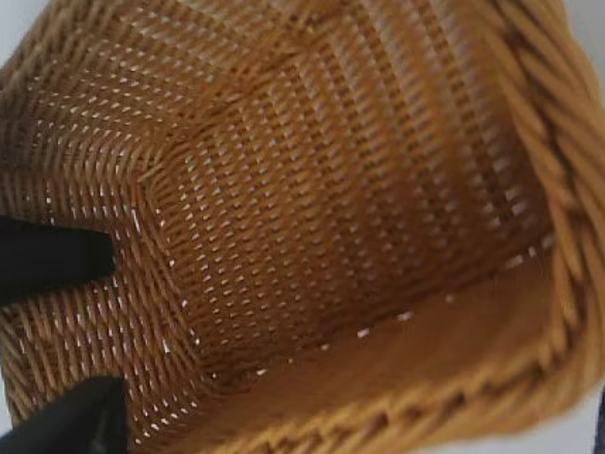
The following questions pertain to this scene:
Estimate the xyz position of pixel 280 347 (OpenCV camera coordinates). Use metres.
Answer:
(-0.011, 0.060, 0.365)

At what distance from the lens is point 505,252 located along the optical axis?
0.933 feet

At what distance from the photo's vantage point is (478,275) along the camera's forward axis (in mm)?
293

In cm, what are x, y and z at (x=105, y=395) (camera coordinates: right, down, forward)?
(-3.0, 2.6, 11.3)

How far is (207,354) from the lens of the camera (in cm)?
39.2

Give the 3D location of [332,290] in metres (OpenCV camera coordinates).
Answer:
(0.014, 0.030, 0.344)

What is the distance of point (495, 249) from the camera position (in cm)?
28.7

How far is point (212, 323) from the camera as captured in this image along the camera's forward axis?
0.391 metres

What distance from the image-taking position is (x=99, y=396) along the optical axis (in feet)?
0.364

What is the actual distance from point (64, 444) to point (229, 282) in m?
0.289

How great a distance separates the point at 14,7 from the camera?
2.086 feet

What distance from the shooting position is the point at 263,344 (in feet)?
1.223

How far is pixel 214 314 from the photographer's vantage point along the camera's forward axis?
1.283 ft
